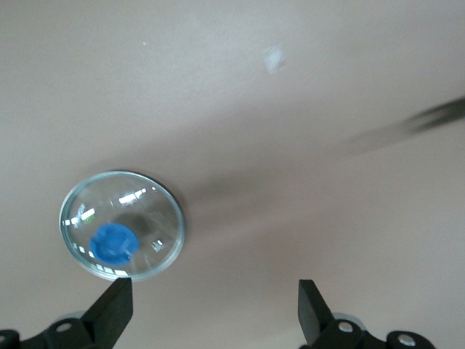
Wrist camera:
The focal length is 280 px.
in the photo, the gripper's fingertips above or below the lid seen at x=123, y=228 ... below
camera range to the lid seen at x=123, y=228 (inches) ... 14.9
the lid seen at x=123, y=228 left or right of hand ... left
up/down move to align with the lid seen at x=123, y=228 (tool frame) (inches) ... down by 1.0
